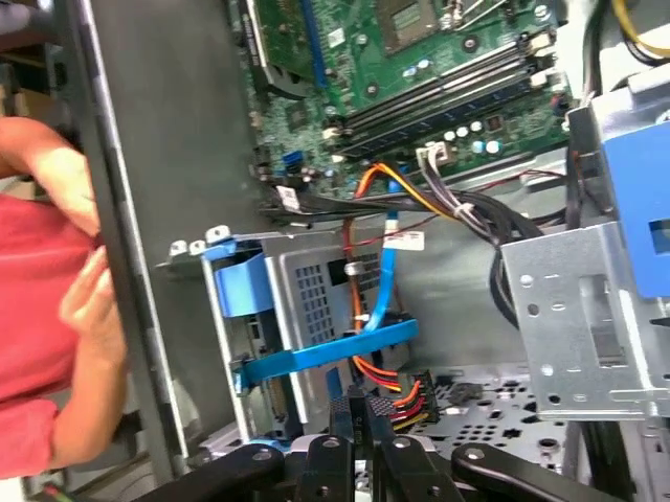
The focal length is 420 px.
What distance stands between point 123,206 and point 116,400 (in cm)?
47.0

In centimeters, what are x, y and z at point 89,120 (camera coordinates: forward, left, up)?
(24.4, 14.4, 8.0)

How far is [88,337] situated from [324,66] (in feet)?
1.315

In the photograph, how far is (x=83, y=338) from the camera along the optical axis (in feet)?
1.622

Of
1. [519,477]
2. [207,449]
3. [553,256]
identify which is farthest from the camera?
[207,449]

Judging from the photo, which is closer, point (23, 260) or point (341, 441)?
point (341, 441)

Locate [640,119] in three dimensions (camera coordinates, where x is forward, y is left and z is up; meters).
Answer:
(0.118, -0.088, 0.039)

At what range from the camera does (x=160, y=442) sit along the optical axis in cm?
24.0

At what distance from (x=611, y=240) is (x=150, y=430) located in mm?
250

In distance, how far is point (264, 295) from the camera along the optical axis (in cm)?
21.6

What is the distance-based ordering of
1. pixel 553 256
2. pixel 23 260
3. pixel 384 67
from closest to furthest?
1. pixel 553 256
2. pixel 384 67
3. pixel 23 260

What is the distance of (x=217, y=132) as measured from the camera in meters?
0.336

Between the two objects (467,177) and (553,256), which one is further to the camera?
(467,177)

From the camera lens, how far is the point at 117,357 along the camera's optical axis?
545 millimetres

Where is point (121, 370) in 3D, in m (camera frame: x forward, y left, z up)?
(0.572, 0.292, -0.160)

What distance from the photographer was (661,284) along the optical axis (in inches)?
4.40

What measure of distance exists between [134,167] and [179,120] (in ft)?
0.216

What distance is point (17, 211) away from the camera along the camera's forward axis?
66.0 cm

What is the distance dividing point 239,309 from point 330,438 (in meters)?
0.112

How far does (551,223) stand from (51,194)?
0.553 m

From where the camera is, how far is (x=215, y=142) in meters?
0.331

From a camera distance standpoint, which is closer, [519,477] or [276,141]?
[519,477]

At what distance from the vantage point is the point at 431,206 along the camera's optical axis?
244 mm
